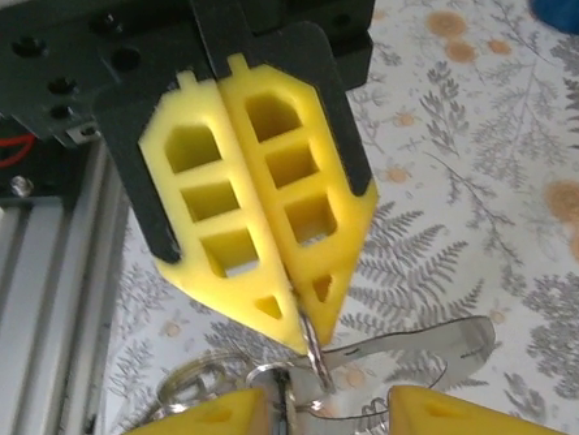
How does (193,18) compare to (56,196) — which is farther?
(56,196)

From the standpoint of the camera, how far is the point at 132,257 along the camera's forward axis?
0.345 m

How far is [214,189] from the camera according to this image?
11.1cm

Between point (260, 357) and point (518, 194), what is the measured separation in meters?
0.221

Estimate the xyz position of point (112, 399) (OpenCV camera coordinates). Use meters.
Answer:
(-0.100, 0.103, 0.294)

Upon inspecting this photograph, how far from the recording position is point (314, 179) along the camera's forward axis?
0.365ft

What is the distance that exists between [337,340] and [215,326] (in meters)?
0.076

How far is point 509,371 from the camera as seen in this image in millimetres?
295

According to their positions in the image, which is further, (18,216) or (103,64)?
(18,216)

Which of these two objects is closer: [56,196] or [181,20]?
[181,20]

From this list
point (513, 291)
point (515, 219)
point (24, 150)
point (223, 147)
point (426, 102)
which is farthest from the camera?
point (426, 102)

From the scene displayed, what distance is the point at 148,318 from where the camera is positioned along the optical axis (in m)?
0.321

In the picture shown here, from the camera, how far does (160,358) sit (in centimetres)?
30.6

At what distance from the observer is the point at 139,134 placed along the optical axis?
0.109 m

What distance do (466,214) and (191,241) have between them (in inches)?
11.38

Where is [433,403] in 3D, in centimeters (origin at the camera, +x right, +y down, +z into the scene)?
(2.3, 3.0, 8.0)

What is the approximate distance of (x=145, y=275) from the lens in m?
0.337

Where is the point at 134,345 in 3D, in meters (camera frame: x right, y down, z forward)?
(-0.093, 0.077, 0.311)

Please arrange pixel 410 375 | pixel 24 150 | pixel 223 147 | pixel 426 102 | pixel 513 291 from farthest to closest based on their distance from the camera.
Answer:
pixel 426 102 → pixel 24 150 → pixel 513 291 → pixel 410 375 → pixel 223 147

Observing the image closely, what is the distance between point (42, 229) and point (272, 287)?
0.979 ft

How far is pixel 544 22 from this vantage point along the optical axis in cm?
47.7

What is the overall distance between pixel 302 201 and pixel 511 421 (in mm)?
59

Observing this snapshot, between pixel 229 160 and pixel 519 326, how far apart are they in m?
0.269
